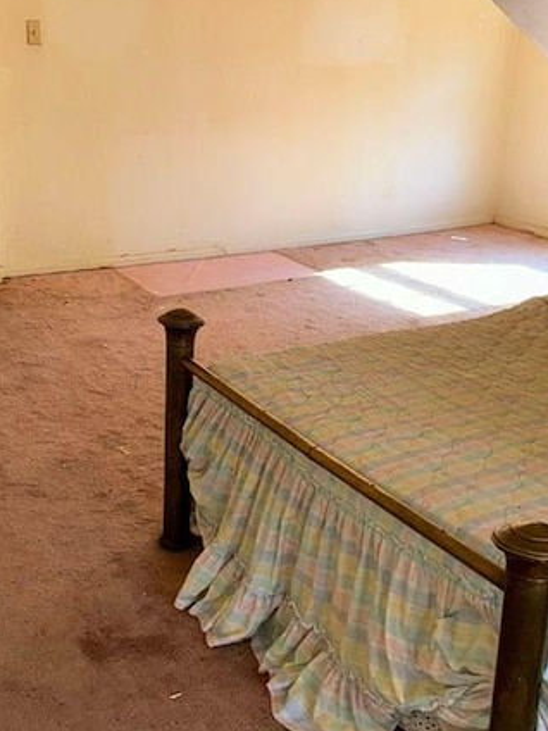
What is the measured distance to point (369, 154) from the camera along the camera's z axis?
6.08 meters

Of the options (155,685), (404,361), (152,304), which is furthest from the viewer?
(152,304)

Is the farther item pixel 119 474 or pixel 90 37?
pixel 90 37

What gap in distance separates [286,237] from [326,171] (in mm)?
451

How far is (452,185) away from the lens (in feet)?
21.3

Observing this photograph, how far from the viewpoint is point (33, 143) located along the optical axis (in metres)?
4.95

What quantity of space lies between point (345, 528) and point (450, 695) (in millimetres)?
364

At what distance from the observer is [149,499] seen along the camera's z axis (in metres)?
2.97

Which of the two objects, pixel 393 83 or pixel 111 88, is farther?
pixel 393 83

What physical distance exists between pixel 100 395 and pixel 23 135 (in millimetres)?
1817

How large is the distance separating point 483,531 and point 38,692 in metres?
1.01

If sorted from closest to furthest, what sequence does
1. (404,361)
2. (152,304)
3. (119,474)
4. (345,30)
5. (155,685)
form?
(155,685) < (404,361) < (119,474) < (152,304) < (345,30)

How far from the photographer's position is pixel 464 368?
258cm

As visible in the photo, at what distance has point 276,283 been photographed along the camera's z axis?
5.19 metres

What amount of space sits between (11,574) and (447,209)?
4598 millimetres

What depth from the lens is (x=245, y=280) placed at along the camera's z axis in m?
5.24

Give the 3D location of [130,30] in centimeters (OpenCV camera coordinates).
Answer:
(-72, -168, 509)

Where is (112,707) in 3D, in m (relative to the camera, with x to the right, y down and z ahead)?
(-0.33, 0.71, 2.10)

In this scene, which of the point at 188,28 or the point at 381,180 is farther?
the point at 381,180

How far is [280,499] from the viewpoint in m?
2.19

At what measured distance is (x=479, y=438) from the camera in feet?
7.04

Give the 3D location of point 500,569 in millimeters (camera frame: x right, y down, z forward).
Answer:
(358, 323, 1621)

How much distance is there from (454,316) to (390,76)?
1.99 meters
